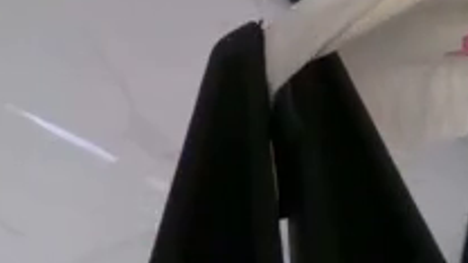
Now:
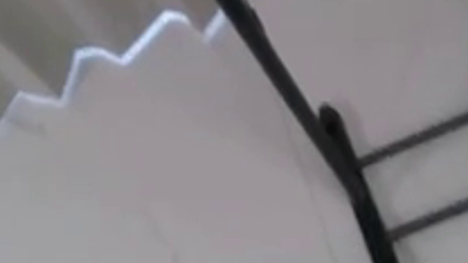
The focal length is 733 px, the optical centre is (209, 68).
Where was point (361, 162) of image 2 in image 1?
out of view
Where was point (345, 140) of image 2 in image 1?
out of view
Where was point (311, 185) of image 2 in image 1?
[258, 2]
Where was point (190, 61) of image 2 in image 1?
out of view
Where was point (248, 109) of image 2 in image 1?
out of view
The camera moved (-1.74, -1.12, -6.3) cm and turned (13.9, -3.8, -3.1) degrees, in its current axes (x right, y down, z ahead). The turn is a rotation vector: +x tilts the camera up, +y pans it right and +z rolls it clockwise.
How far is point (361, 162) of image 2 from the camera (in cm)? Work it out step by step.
In image 1: out of view, so can't triangulate
Estimated depth ≈ 127.8 cm
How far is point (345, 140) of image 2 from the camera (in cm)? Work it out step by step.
In image 1: out of view, so can't triangulate
Estimated depth ≈ 131.0 cm
